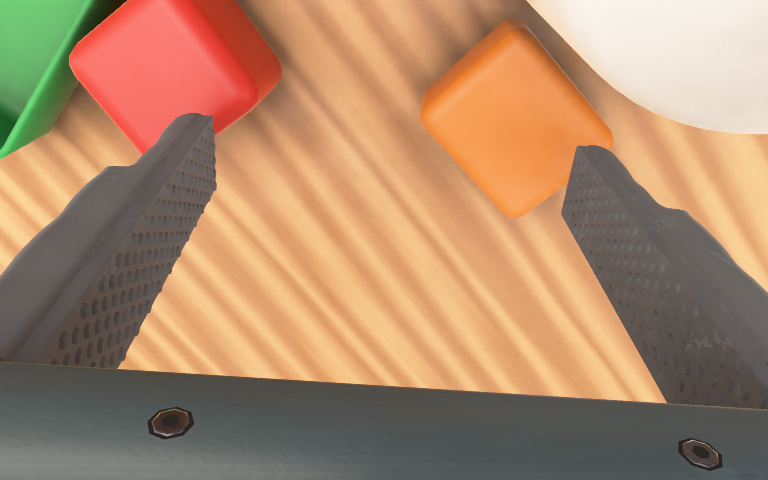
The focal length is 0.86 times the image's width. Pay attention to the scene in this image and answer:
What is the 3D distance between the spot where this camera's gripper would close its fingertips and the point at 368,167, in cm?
6.9

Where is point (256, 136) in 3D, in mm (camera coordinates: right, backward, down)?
(-52, -273, -43)

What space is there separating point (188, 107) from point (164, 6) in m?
0.032

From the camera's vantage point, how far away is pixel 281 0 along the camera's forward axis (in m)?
0.249

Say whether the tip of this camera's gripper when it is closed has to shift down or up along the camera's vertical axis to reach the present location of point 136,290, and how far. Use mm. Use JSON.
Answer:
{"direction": "down", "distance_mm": 33}

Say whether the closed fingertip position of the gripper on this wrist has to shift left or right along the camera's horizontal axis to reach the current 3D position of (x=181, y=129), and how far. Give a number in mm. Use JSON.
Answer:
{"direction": "left", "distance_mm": 59}

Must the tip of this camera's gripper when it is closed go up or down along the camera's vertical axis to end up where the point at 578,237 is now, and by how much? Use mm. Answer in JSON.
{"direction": "down", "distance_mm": 22}

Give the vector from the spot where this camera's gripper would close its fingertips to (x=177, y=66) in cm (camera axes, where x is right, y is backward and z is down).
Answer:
(-6.9, -0.5, -3.3)

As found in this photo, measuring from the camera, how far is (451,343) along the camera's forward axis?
0.310 meters

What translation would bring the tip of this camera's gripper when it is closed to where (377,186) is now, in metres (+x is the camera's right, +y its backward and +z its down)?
(-0.006, -0.072, 0.000)

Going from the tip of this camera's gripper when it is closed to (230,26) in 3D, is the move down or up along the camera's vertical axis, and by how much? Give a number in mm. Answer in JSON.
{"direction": "up", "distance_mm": 49}

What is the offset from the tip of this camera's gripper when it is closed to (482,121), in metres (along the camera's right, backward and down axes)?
(0.031, -0.021, -0.018)

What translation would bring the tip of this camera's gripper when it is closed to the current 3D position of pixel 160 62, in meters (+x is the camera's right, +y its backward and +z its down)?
(-0.075, -0.005, -0.034)

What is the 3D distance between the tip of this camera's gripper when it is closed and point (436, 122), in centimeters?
3.3

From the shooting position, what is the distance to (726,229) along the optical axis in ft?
0.900

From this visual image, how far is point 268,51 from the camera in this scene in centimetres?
24.6

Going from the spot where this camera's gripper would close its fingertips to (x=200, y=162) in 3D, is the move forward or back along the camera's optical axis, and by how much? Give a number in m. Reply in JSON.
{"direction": "back", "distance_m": 0.021}

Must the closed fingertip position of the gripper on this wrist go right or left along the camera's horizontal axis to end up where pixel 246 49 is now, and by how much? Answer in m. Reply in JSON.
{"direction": "left", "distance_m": 0.050}

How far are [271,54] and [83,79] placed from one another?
66 mm

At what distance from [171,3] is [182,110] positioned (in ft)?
0.109
